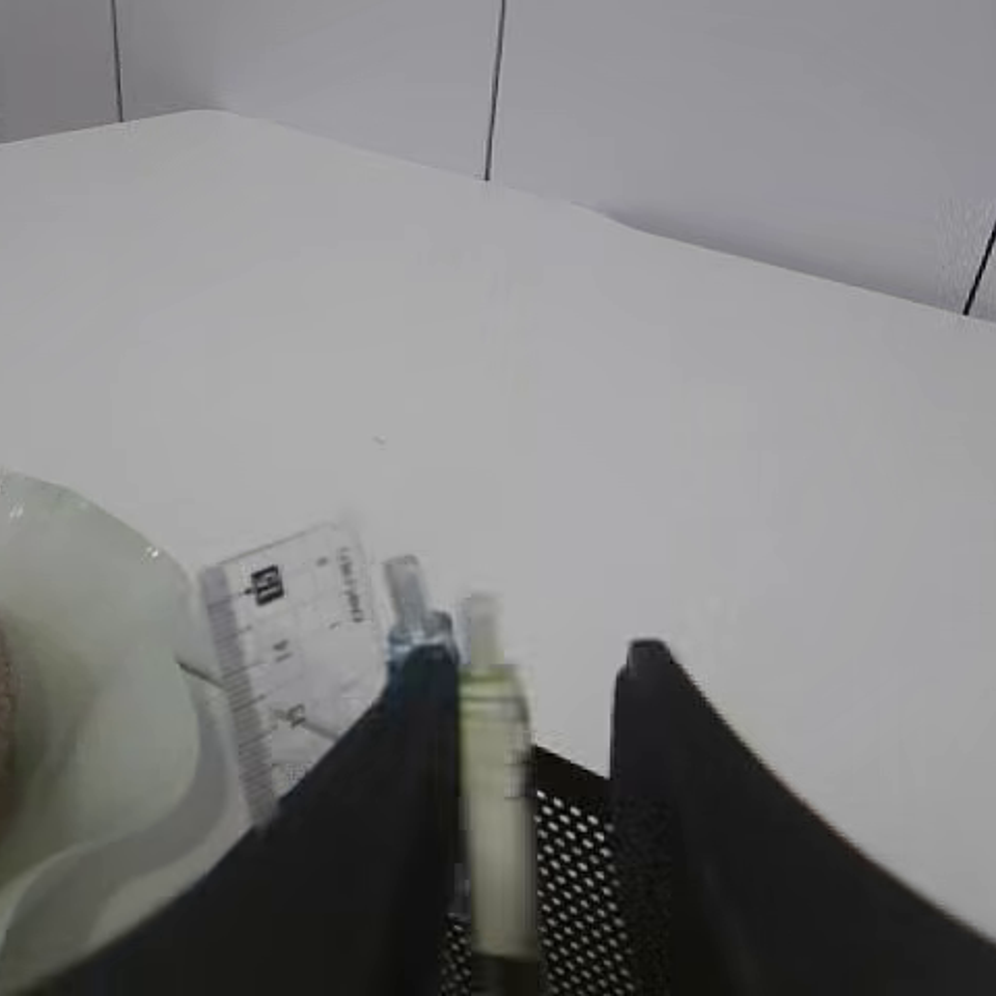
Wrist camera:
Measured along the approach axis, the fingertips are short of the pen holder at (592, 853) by 2.7 cm.
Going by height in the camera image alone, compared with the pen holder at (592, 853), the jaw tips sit higher.
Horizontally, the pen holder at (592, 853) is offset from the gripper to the right.
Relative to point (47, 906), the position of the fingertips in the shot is higher.
